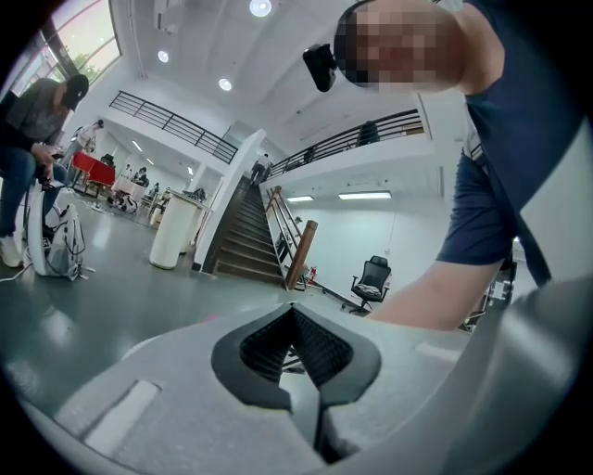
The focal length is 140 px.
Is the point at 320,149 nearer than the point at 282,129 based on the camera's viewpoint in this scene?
Yes

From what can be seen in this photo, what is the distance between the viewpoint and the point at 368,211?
3102mm

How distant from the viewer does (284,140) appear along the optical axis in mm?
6151

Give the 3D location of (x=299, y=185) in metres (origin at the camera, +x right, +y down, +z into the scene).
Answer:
(0.129, -1.461, 3.900)

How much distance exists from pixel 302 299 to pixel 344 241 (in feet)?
6.10

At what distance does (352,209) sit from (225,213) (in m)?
3.03

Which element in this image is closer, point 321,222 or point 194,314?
point 194,314

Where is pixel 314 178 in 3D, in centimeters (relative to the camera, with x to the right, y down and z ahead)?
(46.5, -137.5, 321.2)

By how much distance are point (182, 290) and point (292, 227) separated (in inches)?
118.77

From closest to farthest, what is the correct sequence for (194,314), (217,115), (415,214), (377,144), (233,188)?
1. (194,314)
2. (233,188)
3. (377,144)
4. (415,214)
5. (217,115)

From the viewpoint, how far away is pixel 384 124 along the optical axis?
83.37 inches

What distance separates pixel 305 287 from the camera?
278.3 centimetres

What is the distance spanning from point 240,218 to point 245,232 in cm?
49.3

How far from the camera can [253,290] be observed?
5.557ft

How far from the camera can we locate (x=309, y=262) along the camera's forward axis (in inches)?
156.08

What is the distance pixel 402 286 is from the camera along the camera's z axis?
2.05 m

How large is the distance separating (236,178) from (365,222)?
111.19 inches

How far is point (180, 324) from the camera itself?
2.013ft

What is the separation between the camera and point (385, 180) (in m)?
2.43

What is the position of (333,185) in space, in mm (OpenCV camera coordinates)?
(996, -1332, 3494)

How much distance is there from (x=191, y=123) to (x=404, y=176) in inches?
275.10

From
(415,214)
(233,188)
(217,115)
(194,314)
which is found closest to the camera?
(194,314)

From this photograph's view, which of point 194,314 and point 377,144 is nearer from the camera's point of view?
point 194,314
